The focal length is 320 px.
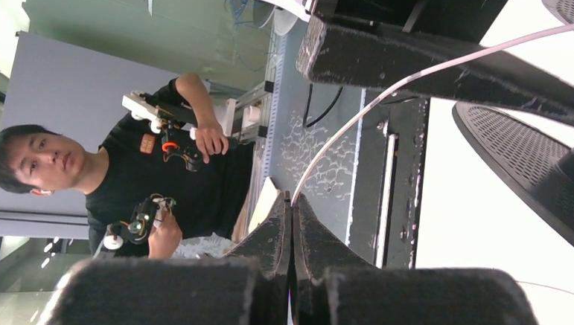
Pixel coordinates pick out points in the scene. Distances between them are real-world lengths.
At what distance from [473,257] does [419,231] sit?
0.233ft

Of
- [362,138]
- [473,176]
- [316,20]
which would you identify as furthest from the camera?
[362,138]

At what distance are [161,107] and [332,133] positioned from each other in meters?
0.684

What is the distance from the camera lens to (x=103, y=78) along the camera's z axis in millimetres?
1837

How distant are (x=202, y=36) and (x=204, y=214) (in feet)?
4.340

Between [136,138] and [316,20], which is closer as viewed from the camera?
[316,20]

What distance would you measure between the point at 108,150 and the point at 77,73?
100.3cm

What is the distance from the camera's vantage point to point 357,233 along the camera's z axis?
47.0 cm

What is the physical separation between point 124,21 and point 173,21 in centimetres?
26.6

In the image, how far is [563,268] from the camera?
0.248m

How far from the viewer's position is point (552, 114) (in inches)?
4.25

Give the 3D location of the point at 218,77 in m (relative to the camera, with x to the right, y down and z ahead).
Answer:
(-0.511, -0.636, 2.420)

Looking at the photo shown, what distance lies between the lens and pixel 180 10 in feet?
5.917

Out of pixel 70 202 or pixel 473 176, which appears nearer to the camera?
pixel 473 176

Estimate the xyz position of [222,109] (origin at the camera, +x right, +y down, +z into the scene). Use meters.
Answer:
(-0.216, -0.179, 1.094)

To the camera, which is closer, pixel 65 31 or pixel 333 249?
pixel 333 249

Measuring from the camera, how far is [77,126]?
1.740 m

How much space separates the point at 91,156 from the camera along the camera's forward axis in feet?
3.427

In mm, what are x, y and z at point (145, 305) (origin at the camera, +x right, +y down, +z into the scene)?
(-14, 14, 31)

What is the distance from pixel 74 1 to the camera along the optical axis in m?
1.699

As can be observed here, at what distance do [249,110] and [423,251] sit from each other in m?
0.721

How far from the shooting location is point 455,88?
11.5cm

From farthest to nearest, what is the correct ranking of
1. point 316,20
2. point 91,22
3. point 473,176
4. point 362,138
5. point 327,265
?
point 91,22 → point 362,138 → point 473,176 → point 316,20 → point 327,265
